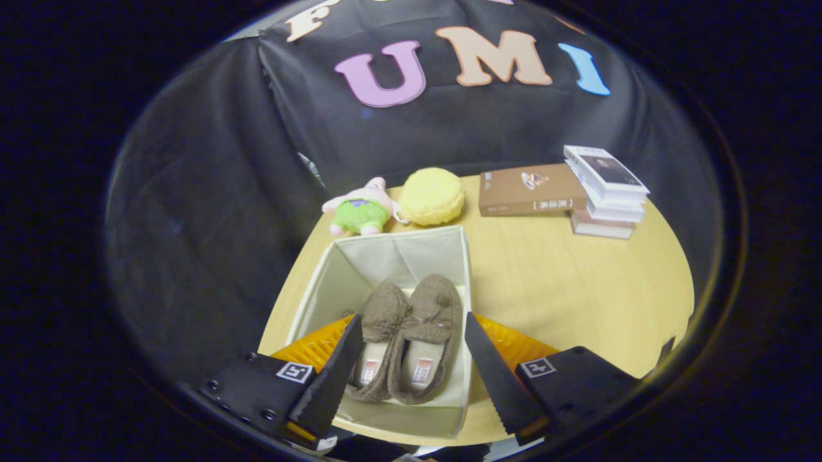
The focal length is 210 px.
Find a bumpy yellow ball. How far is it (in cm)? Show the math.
Pixel: (432, 199)
Edge pixels: (401, 196), (463, 196)
Apparent span = 463 - 401 = 62 px
Actual span: about 14.9 cm
Distance from the camera = focal length * actual span / apparent span = 210 * 14.9 / 62 = 50.5 cm
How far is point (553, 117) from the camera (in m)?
0.527
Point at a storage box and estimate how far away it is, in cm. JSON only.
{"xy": [401, 257], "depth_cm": 31.4}
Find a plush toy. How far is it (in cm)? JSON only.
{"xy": [363, 207], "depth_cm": 49.9}
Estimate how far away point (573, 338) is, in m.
0.240
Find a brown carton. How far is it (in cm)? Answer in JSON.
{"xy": [541, 188], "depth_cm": 43.8}
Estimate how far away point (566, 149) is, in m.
0.493
